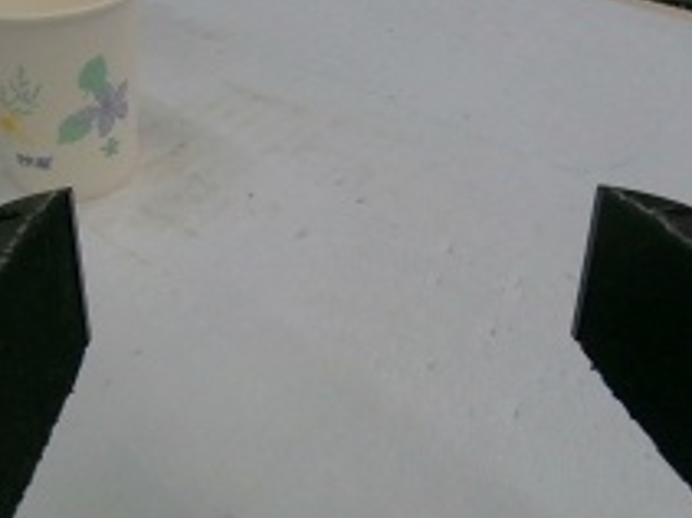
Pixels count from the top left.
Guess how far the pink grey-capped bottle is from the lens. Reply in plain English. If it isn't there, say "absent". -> absent
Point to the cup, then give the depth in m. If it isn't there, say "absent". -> [44, 63], 0.231 m
